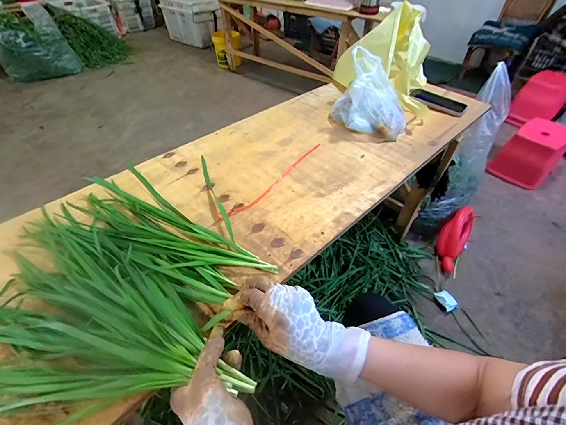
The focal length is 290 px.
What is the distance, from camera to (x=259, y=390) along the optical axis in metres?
0.855

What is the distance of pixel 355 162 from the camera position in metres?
0.680

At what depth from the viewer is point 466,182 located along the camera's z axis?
118.3 cm

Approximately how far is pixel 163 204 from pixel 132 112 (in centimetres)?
197.6

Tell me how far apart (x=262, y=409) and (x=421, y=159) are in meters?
0.814

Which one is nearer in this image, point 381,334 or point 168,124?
point 381,334

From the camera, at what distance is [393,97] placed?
2.479 ft

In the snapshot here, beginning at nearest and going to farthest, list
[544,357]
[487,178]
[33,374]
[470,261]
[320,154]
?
1. [33,374]
2. [320,154]
3. [544,357]
4. [470,261]
5. [487,178]

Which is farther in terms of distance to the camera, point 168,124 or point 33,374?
point 168,124

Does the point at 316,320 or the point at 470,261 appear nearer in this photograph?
the point at 316,320

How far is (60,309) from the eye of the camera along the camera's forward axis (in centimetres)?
41.2

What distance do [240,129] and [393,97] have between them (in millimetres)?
412

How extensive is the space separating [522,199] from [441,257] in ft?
2.139

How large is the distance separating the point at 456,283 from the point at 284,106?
939 millimetres

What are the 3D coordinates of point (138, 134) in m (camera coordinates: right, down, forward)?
(-1.035, -0.558, 2.053)

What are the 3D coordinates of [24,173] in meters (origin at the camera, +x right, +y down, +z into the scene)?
(-1.572, -0.238, 1.748)

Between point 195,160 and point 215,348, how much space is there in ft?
1.561

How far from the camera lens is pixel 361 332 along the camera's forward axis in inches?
14.30

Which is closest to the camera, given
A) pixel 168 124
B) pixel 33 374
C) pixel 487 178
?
pixel 33 374

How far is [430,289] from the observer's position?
3.637 feet

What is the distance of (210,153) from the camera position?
2.314 ft

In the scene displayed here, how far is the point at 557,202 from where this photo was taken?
1.450 meters

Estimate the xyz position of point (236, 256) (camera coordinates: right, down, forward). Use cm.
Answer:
(-7.6, 7.3, 47.5)
